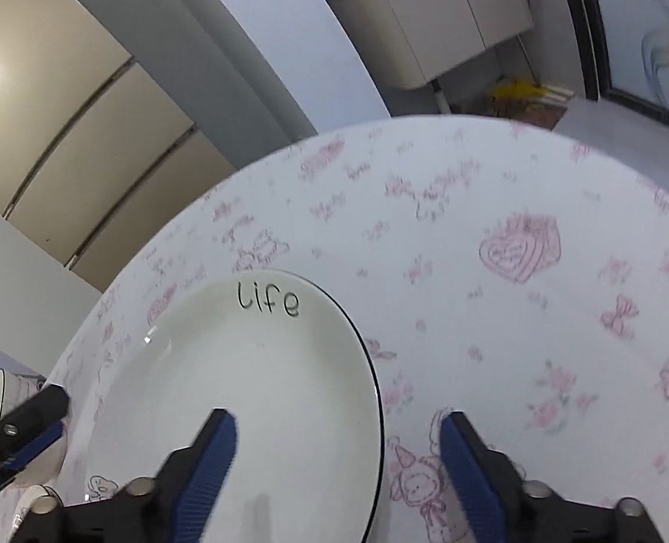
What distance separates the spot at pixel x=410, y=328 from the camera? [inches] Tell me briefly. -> From the lens, the spot at pixel x=410, y=328 is about 6.3 in away.
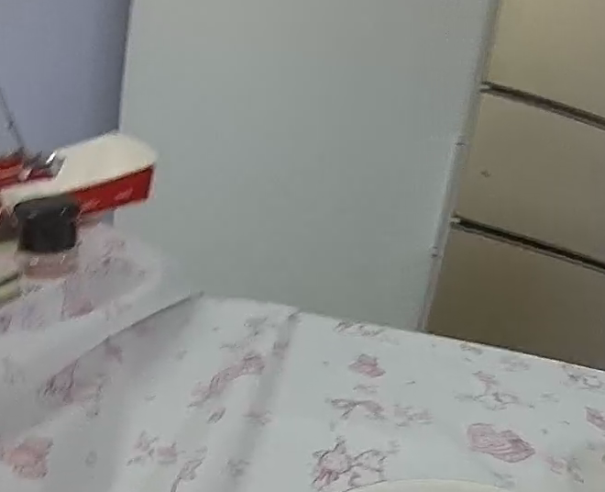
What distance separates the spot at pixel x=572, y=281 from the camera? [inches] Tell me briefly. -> From the lens, the spot at pixel x=572, y=281 is about 36.4 in away.
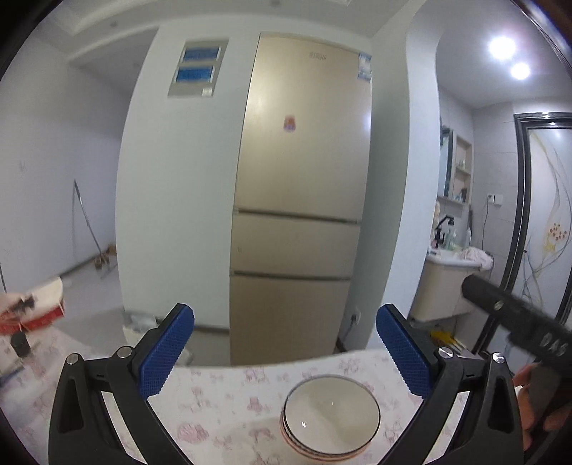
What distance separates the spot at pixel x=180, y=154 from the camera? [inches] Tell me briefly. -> From the lens, the spot at pixel x=180, y=154 is about 45.6 in away.
